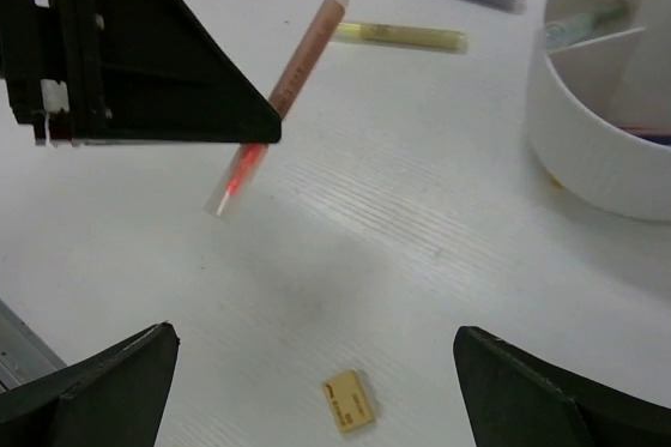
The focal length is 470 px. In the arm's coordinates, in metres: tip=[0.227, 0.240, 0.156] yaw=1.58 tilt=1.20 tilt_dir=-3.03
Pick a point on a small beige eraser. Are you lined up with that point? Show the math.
Small beige eraser: at (348, 402)
Spot straight below the gripper: (386, 382)
Offset right in the picture ≈ -0.022 m
Offset up in the picture ≈ -0.012 m
Picture right, in the arm's axes = (cos(yaw), sin(yaw)) = (cos(1.58), sin(1.58)) = (-0.009, 1.000)
Picture up, in the arm's axes = (-sin(yaw), cos(yaw)) = (-1.000, -0.009)
Move = offset right × picture right + offset up × picture up = -0.022 × (-0.009, 1.000) + (-0.012) × (-1.000, -0.009) = (0.012, -0.022) m
Goal = tip + move = (0.227, 0.240) + (0.012, -0.022) = (0.239, 0.218) m
Length of the move = √(0.012² + (-0.022)²) = 0.025 m
Lined up (within 0.02 m)? 0.025 ≥ 0.02, so no
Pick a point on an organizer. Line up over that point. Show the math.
Organizer: at (616, 164)
Spot straight below the gripper: (386, 382)
Offset right in the picture ≈ 0.125 m
Offset up in the picture ≈ 0.090 m
Picture right, in the arm's axes = (cos(yaw), sin(yaw)) = (cos(1.58), sin(1.58)) = (-0.009, 1.000)
Picture up, in the arm's axes = (-sin(yaw), cos(yaw)) = (-1.000, -0.009)
Move = offset right × picture right + offset up × picture up = 0.125 × (-0.009, 1.000) + 0.090 × (-1.000, -0.009) = (-0.091, 0.124) m
Goal = tip + move = (0.227, 0.240) + (-0.091, 0.124) = (0.136, 0.364) m
Length of the move = √((-0.091)² + 0.124²) = 0.154 m
Lined up before the move (within 0.02 m)? 0.154 ≥ 0.02, so no
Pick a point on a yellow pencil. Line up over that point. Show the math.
Yellow pencil: at (399, 35)
Spot straight below the gripper: (386, 382)
Offset right in the picture ≈ 0.026 m
Offset up in the picture ≈ 0.260 m
Picture right, in the arm's axes = (cos(yaw), sin(yaw)) = (cos(1.58), sin(1.58)) = (-0.009, 1.000)
Picture up, in the arm's axes = (-sin(yaw), cos(yaw)) = (-1.000, -0.009)
Move = offset right × picture right + offset up × picture up = 0.026 × (-0.009, 1.000) + 0.260 × (-1.000, -0.009) = (-0.260, 0.024) m
Goal = tip + move = (0.227, 0.240) + (-0.260, 0.024) = (-0.033, 0.264) m
Length of the move = √((-0.260)² + 0.024²) = 0.261 m
Lined up before the move (within 0.02 m)? 0.261 ≥ 0.02, so no
